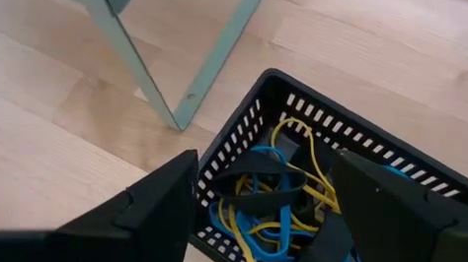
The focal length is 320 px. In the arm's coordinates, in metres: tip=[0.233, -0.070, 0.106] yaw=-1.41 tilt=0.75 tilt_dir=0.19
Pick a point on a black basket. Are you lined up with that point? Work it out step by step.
Black basket: at (278, 99)
Going straight down, the gripper lands at: (260, 198)
Error right in the picture ≈ 0.013 m
Error up in the picture ≈ 0.064 m
Picture right, in the arm's axes = (cos(yaw), sin(yaw)) = (cos(-1.41), sin(-1.41)) = (0.160, -0.987)
Picture up, in the arm's axes = (-sin(yaw), cos(yaw)) = (0.987, 0.160)
Move = error right * picture right + error up * picture up = 0.013 * (0.160, -0.987) + 0.064 * (0.987, 0.160) = (0.065, -0.003) m
New position = tip + move = (0.233, -0.070) + (0.065, -0.003) = (0.298, -0.073) m
Length of the move = sqrt(0.065^2 + (-0.003)^2) = 0.065 m
Lined up (within 0.02 m)? 0.065 >= 0.02, so no
